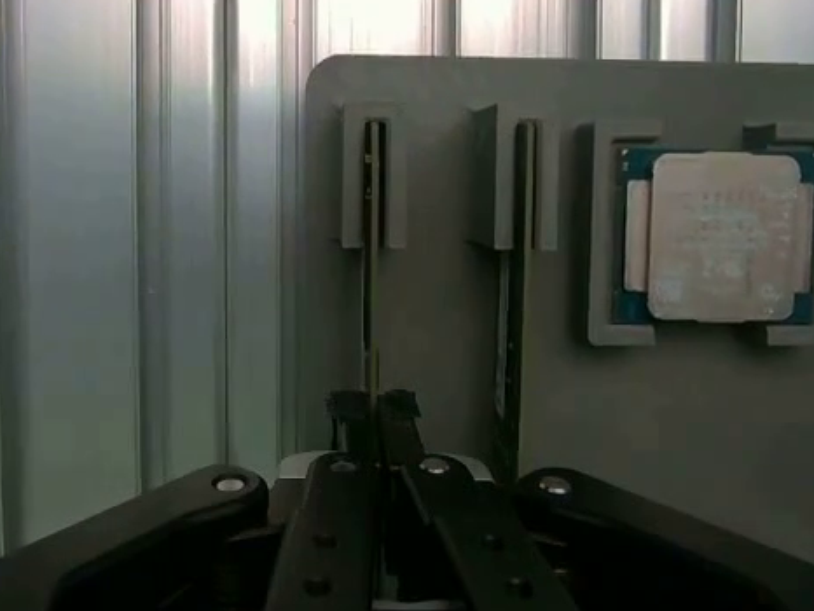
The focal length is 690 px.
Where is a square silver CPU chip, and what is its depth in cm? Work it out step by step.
Position in the image: (729, 243)
Edge pixels: (726, 322), (731, 153)
Size in the image = sqrt((731 - 726)^2 + (322 - 153)^2) = 169 px
Actual size ≈ 4.3 cm
Depth = focal length * actual size / size in the image = 690 * 4.3 / 169 = 17.6 cm
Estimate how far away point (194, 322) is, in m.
0.19
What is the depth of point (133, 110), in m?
0.19
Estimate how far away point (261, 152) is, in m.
0.19
